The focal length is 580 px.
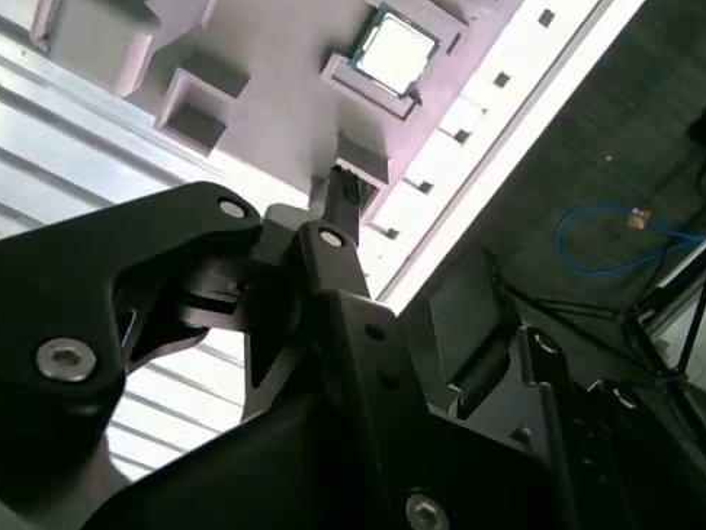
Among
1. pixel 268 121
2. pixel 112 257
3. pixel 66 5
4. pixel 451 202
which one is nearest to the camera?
pixel 112 257

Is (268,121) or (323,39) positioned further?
(268,121)

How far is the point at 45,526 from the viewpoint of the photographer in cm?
6.3

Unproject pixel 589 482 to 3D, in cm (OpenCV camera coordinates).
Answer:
(3.5, 3.2, 8.4)

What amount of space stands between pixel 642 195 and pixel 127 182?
3.991 ft

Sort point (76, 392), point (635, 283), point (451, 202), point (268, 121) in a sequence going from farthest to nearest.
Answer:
point (635, 283), point (451, 202), point (268, 121), point (76, 392)

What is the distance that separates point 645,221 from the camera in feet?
4.331

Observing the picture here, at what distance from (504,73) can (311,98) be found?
0.114 meters

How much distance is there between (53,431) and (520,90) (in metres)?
0.329

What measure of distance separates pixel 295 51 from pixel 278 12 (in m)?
0.022

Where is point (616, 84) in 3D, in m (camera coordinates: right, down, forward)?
(0.539, -0.368, 1.163)

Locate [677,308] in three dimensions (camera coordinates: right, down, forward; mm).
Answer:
(736, 99, 1281)

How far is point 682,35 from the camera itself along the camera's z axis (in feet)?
3.626

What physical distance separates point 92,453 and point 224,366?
398mm

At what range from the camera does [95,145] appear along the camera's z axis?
36.5cm

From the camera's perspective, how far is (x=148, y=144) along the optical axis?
1.194 ft

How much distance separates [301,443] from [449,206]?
0.322 m

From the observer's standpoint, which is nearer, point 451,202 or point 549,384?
point 549,384

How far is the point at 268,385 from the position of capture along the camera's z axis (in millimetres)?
106

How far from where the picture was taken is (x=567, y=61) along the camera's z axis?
329 millimetres

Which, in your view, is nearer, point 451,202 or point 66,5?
point 66,5

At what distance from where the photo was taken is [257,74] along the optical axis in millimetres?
332

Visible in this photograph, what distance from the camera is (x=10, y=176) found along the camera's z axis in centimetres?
37.7
